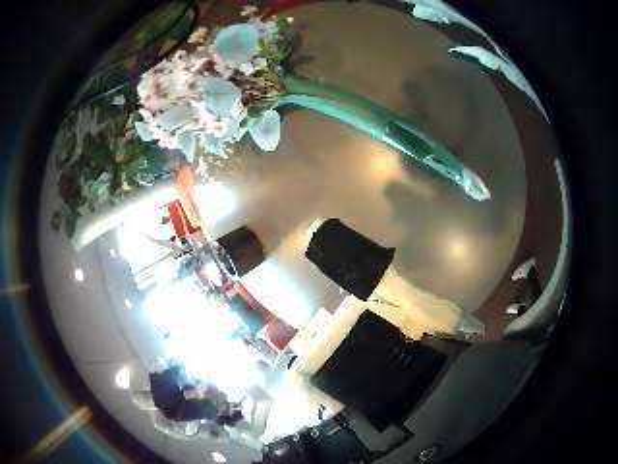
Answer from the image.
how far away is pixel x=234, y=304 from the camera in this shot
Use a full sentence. The camera is separated from pixel x=234, y=304 by 107.5 cm.
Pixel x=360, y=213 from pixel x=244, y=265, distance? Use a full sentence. The actual distance between pixel x=360, y=213 and pixel x=244, y=265 is close to 28.2 cm.
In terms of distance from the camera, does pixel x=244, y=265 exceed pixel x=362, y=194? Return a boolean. true
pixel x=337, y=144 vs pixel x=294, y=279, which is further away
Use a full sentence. Of pixel x=337, y=144 and pixel x=294, y=279, the one sitting further away is pixel x=294, y=279.
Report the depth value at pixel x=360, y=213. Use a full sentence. The camera is separated from pixel x=360, y=213 by 19.5 cm.
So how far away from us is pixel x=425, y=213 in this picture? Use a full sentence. From the lens, pixel x=425, y=213 is about 14.3 cm away.
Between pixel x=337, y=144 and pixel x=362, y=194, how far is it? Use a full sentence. A straight line from pixel x=362, y=194 to pixel x=337, y=144 would be 7.5 cm long.
